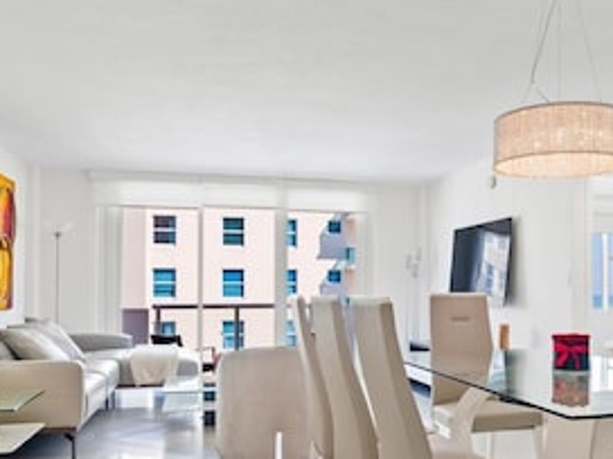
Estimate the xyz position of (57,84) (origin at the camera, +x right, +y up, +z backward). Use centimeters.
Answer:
(-157, 91, -471)

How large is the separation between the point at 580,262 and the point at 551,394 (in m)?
3.27

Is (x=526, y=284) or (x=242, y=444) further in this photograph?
(x=526, y=284)

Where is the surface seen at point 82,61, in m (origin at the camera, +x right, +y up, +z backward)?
(-1.27, 0.95, -4.24)

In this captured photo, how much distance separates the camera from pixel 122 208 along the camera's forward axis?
793 centimetres

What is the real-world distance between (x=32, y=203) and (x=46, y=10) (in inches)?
177

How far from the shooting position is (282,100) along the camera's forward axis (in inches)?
194

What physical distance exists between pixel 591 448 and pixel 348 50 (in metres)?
2.58

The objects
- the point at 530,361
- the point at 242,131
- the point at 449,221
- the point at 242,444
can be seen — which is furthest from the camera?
the point at 449,221

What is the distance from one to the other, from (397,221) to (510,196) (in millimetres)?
2319

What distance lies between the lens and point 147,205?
792 centimetres

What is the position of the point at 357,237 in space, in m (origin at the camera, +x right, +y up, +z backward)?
(0.67, -0.12, -8.56)

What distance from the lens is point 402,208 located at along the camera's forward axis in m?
8.47

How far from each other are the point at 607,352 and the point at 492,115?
1.99 m

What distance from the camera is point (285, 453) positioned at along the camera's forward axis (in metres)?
4.08

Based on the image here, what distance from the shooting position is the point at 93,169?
7.76 m

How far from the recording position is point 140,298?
8553 mm

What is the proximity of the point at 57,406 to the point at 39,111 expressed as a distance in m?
2.27

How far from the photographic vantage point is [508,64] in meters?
4.00

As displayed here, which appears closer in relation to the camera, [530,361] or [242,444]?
[530,361]

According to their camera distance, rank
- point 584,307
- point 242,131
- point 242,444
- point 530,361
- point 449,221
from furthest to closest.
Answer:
point 449,221, point 242,131, point 584,307, point 242,444, point 530,361

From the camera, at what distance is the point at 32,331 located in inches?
214

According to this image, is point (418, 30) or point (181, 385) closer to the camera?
point (418, 30)
